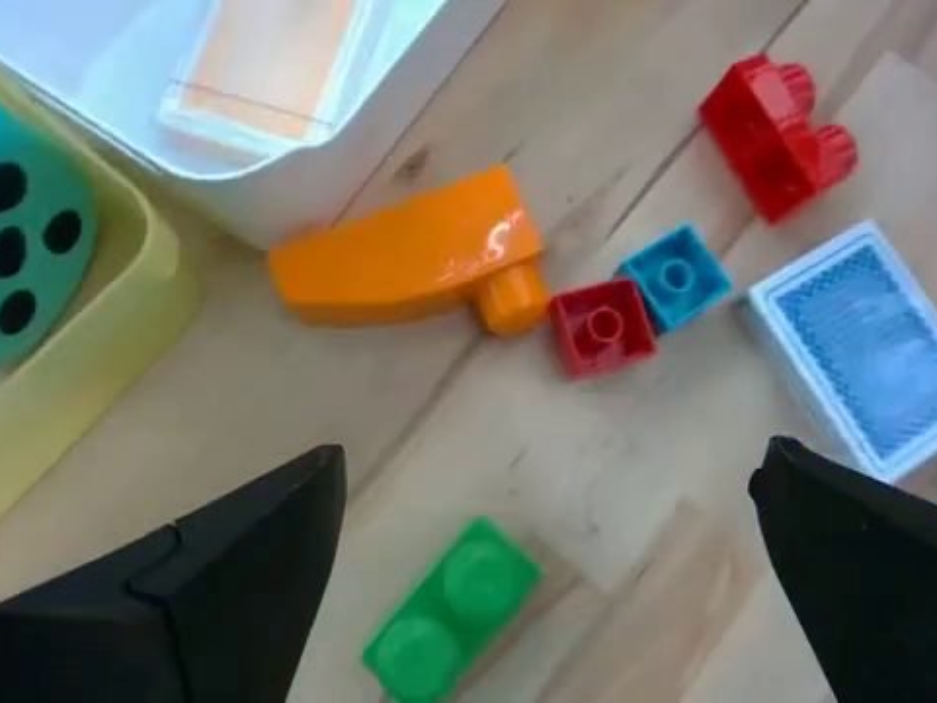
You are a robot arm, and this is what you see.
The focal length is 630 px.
Would swinging the camera left bring the red two-stud block at 789,159 closer to the middle of the image?
A. no
B. yes
Answer: A. no
Scanning the image like a line of Arabic text, which would you come to first, the blue card at 898,391 or the small blue block at 676,272?
A. the blue card
B. the small blue block
Answer: A. the blue card
Setting something down next to the small blue block at 676,272 but not between the blue card at 898,391 and the small blue block at 676,272, which side of the small blue block at 676,272 should it go, right or left?
A. left
B. right
Answer: A. left
If the camera were rotated 180 degrees about its viewing axis, would the red two-stud block at 789,159 appear to the left of the gripper?
A. no
B. yes
Answer: B. yes
